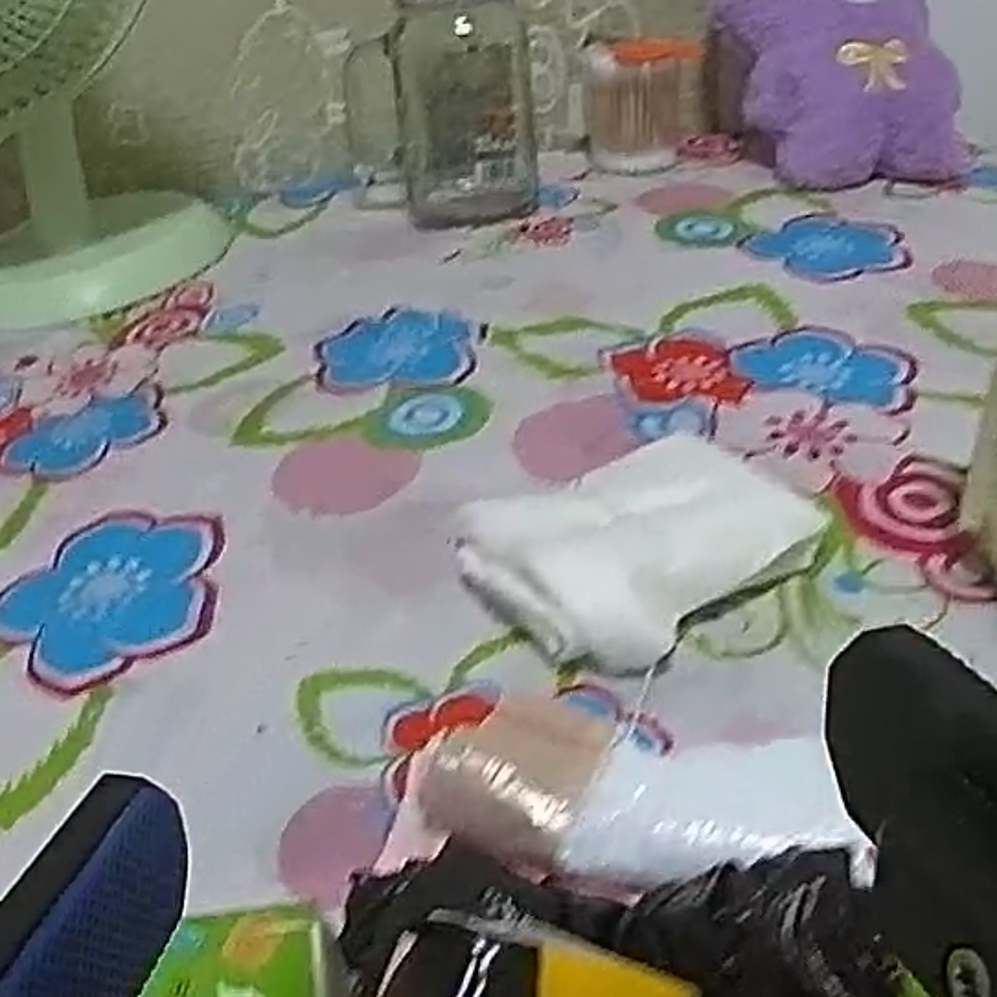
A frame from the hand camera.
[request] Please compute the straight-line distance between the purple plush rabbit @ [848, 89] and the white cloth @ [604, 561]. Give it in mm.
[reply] around 424 mm
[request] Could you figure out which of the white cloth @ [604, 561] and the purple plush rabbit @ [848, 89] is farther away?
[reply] the purple plush rabbit
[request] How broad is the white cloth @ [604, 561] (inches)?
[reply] around 3.6 in
